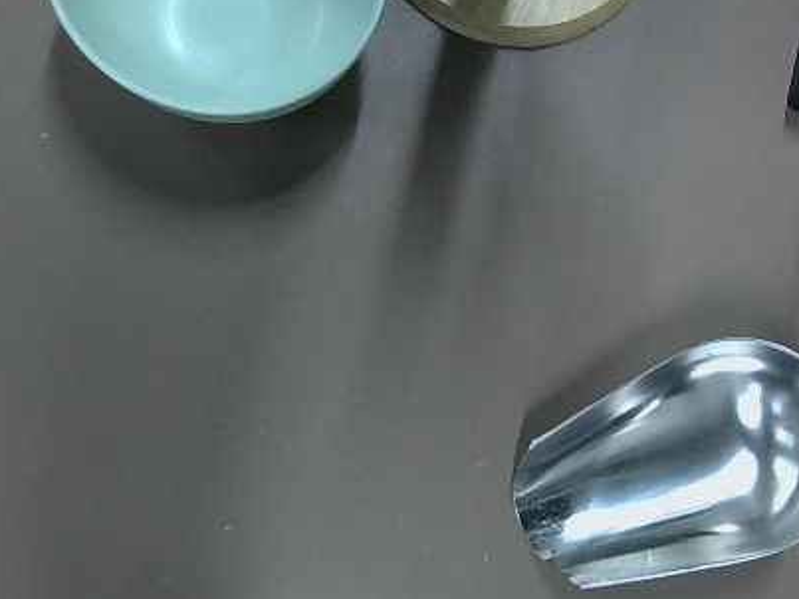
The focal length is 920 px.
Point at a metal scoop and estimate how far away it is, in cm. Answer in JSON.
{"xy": [710, 461], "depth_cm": 41.4}
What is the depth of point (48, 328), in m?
0.391
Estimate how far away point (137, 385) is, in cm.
39.6
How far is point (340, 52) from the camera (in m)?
0.387
